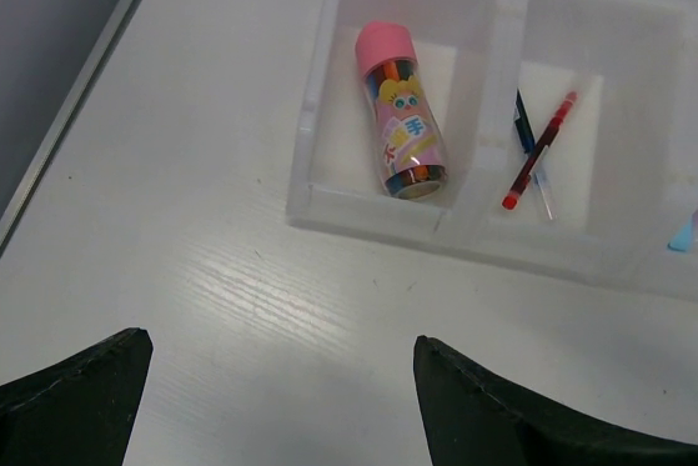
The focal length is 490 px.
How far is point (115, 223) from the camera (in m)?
0.37
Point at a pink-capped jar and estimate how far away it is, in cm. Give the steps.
Location: (411, 150)
Edge pixels: (374, 116), (427, 102)
Apparent span = sqrt((427 - 374)**2 + (116 - 102)**2) = 55 px
Real span ~ 3.7 cm
Depth = focal length * real span / apparent span = 490 * 3.7 / 55 = 33.0 cm
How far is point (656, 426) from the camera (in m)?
0.36
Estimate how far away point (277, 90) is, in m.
0.38
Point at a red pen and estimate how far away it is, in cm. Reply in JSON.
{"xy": [555, 125], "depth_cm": 37.7}
